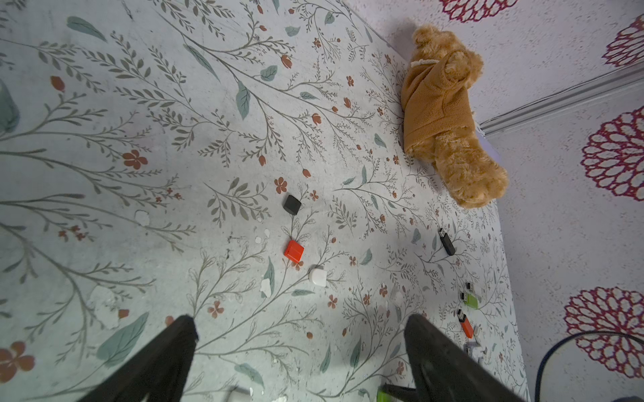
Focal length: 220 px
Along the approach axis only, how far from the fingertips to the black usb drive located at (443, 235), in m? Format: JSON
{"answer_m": 0.299}
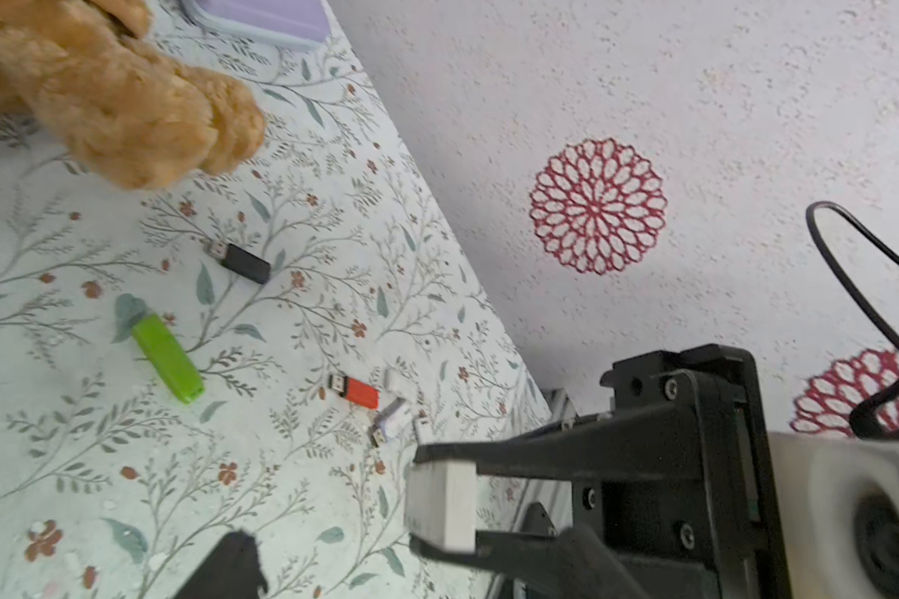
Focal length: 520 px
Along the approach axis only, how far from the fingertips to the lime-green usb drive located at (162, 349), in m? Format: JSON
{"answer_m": 0.221}
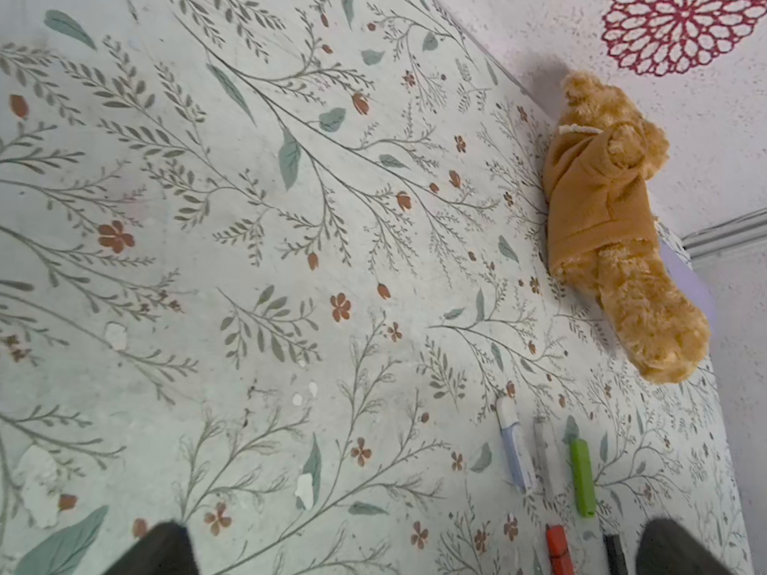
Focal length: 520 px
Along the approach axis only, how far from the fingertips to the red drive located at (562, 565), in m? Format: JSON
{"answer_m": 0.195}
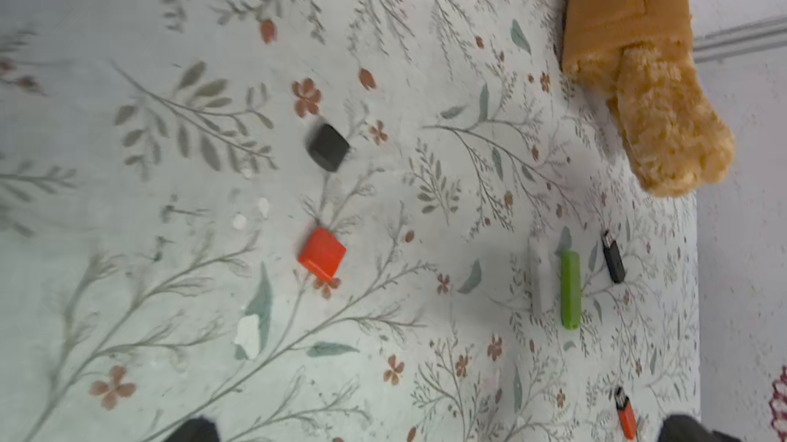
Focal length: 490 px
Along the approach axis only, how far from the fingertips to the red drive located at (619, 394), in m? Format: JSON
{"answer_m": 0.271}
